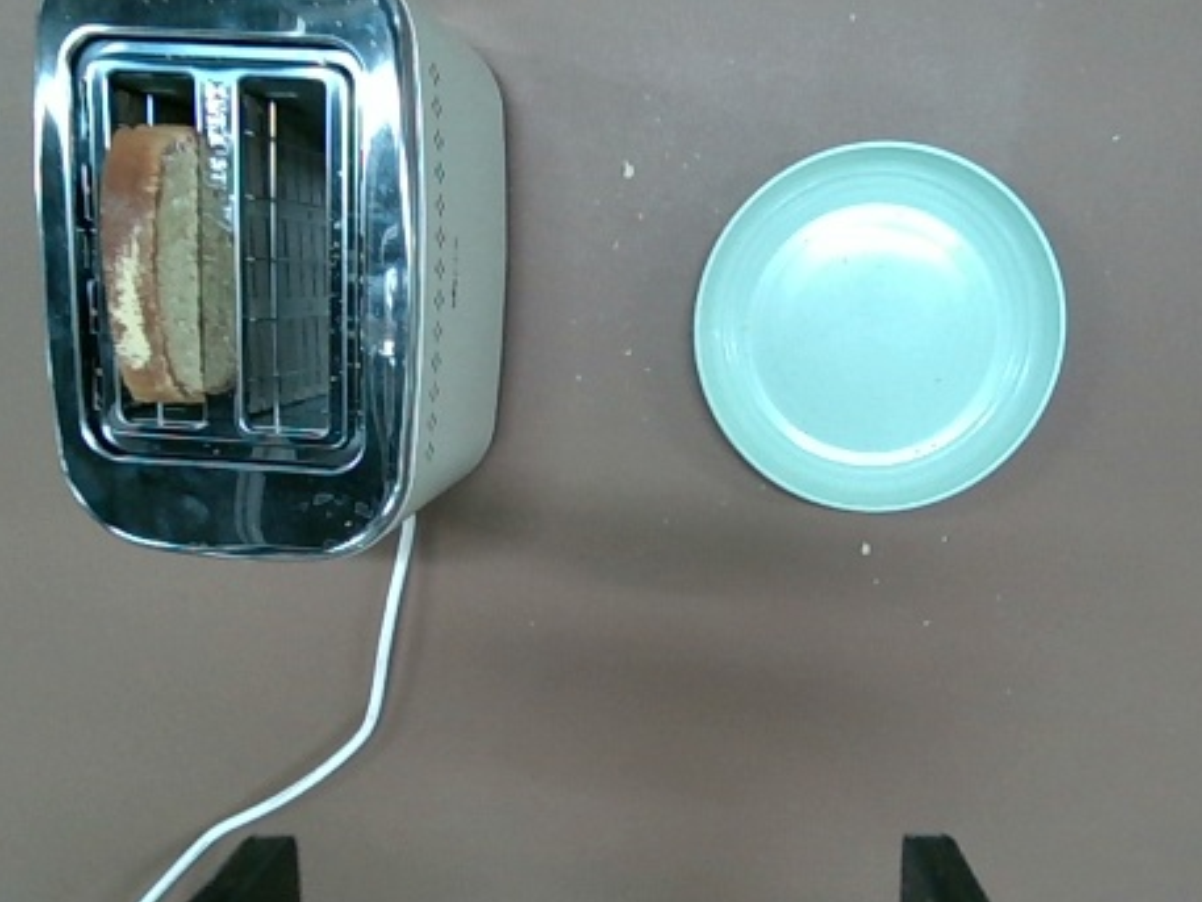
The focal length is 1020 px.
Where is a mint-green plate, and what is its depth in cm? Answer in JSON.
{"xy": [879, 303], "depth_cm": 56.2}
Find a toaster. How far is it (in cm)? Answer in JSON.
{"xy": [348, 119], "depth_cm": 38.8}
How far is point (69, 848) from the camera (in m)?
0.66
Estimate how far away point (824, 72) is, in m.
0.55
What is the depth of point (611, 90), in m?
0.56
